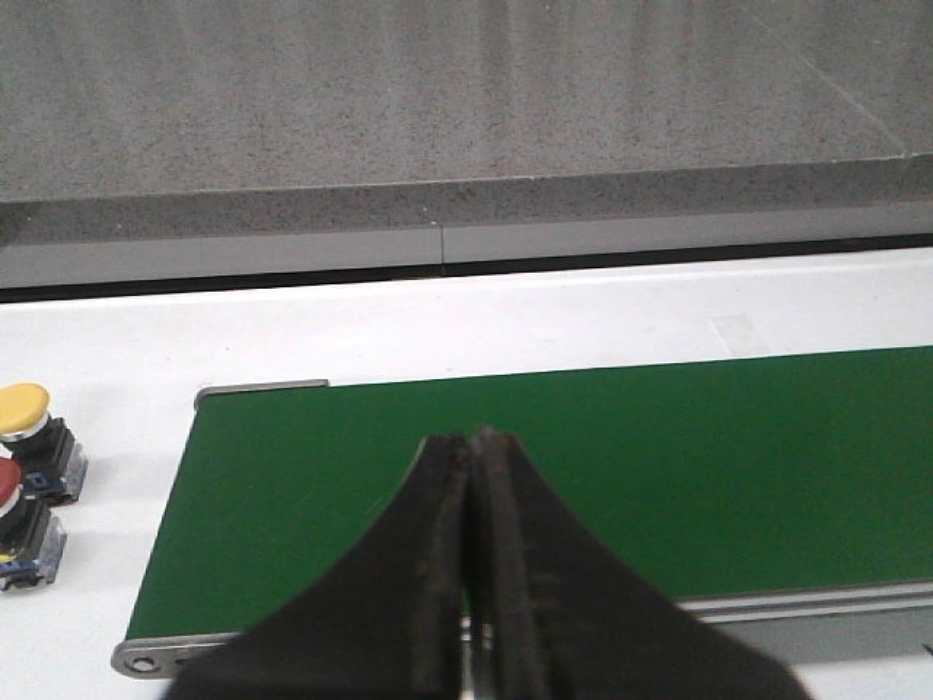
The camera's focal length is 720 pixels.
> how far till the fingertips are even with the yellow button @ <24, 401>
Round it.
about 28 cm
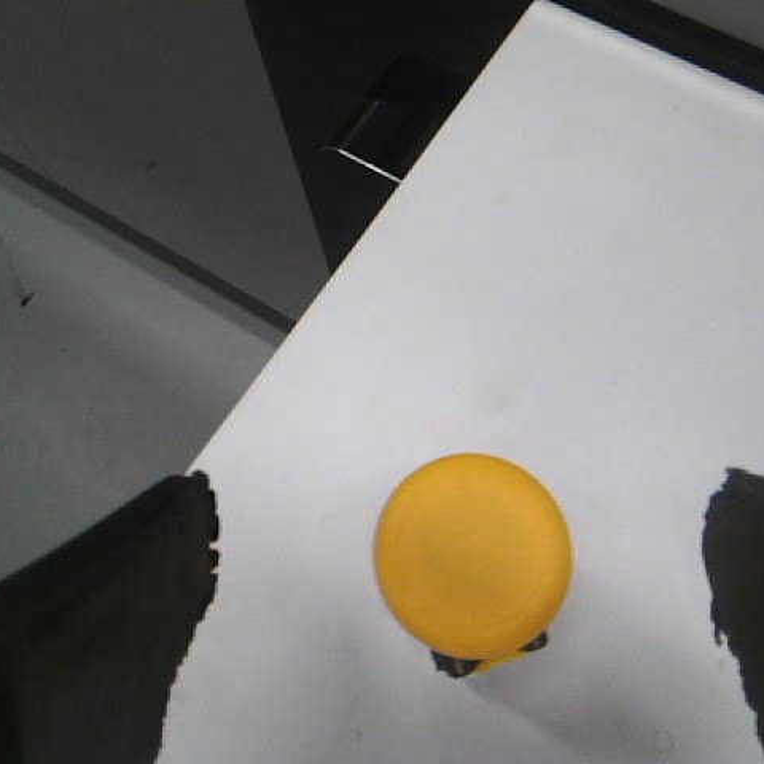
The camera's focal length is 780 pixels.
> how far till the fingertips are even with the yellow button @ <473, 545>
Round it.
about 3 cm
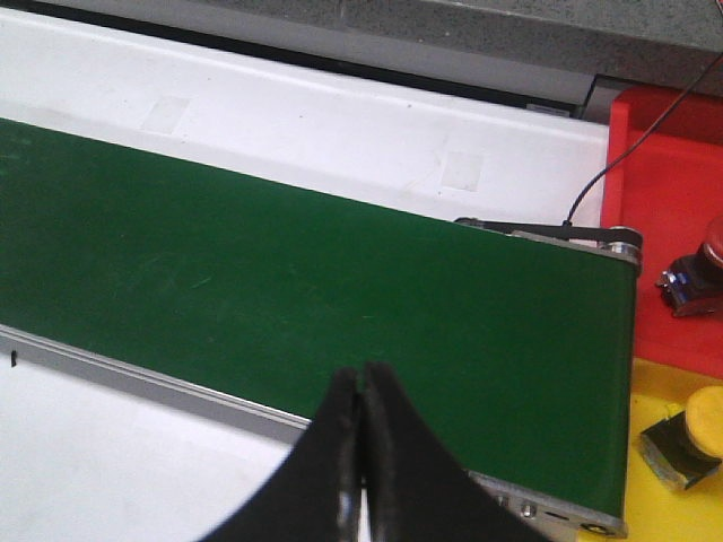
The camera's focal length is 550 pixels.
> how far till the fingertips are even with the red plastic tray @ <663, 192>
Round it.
about 33 cm
